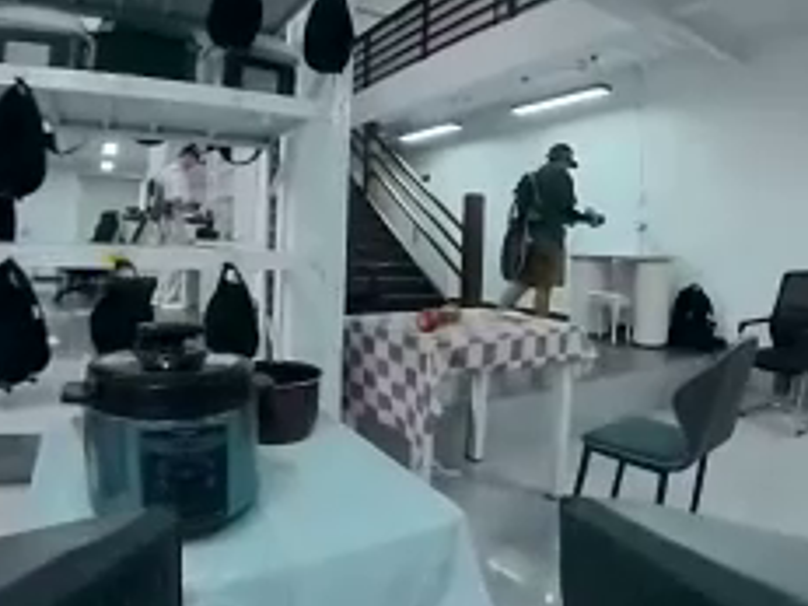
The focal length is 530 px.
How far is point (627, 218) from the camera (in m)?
4.566
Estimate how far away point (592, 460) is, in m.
2.498
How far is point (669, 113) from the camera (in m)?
4.215
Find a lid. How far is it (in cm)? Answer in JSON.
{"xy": [169, 383], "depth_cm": 63.9}
